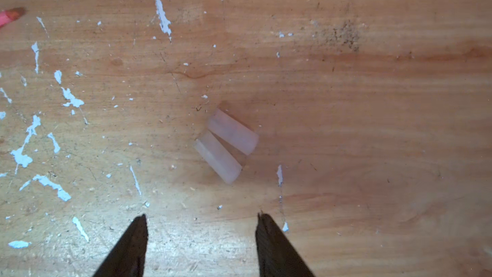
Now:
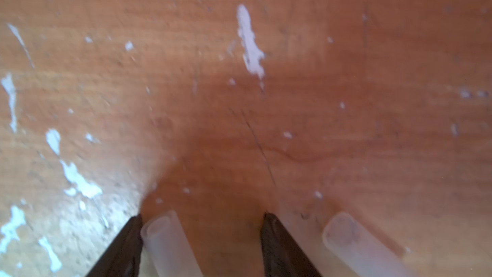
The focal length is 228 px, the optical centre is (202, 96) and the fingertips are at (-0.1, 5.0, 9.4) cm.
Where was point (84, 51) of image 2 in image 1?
[75, 27]
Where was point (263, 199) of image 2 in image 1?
[174, 101]
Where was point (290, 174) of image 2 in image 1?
[188, 86]
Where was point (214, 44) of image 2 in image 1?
[144, 19]
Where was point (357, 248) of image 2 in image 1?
[223, 121]
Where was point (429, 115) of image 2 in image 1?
[262, 47]
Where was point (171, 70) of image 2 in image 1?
[122, 34]
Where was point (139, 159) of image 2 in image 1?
[105, 83]
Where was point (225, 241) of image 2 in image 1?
[154, 127]
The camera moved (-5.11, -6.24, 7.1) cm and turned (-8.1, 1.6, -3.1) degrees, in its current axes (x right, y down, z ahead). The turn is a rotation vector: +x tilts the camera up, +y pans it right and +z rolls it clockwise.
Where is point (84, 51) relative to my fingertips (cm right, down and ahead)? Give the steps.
In image 1: (75, 27)
Lens distortion: small, but non-square pixels can throw off triangulation
Depth ≈ 9.5 cm
Right of the camera = (x - centre x) * depth / focal length = (84 - 202) * 9.5 / 228 = -4.9 cm
Down from the camera = (y - centre y) * depth / focal length = (51 - 96) * 9.5 / 228 = -1.9 cm
From the fingertips = (right, down, depth) - fingertips = (-4.9, -1.9, 9.5) - (-0.1, 5.0, 9.4) = (-4.8, -6.9, 0.1) cm
Is that point where the fingertips would close? no
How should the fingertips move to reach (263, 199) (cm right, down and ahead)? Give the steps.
In image 1: (174, 101)
Lens distortion: small
Corrected for the turn = (174, 101) rotated by (8.1, -1.6, 3.1) degrees = (168, 67)
Disparity in y = 67 - 199 = -132 px
Pixels from centre = 67 - 96 = -29 px
Depth = (focal length * move down - pixels from centre * move ahead) / disparity = (228 * (-6.24) - (-29) * 7.1) / (-132) = (-1422.72 - (-205.9)) / (-132) = -1216.82 / (-132) = 9.2 cm
Right of the camera ≈ 2.4 cm
Down from the camera ≈ 3.9 cm
From the fingertips = (right, down, depth) - fingertips = (2.4, 3.9, 9.2) - (-0.1, 5.0, 9.4) = (2.5, -1.1, -0.2) cm
Is that point where the fingertips would close? maybe
